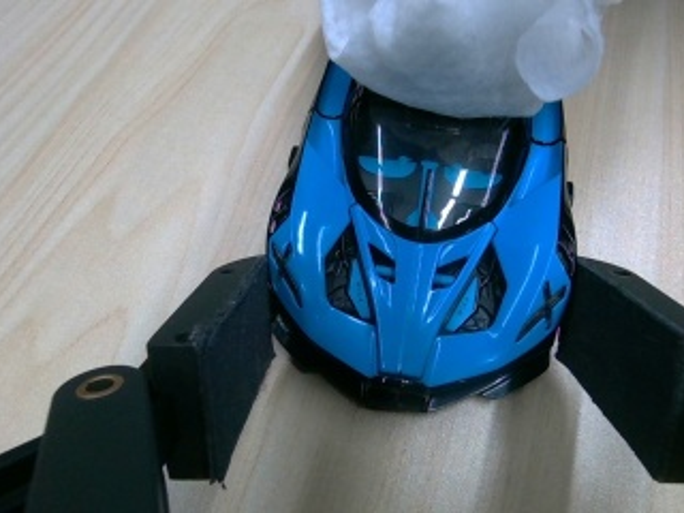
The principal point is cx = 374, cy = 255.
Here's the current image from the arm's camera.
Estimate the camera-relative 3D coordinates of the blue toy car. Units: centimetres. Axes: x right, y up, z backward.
0.9, 0.2, -8.8
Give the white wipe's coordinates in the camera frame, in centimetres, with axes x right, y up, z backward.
1.7, 3.6, -8.4
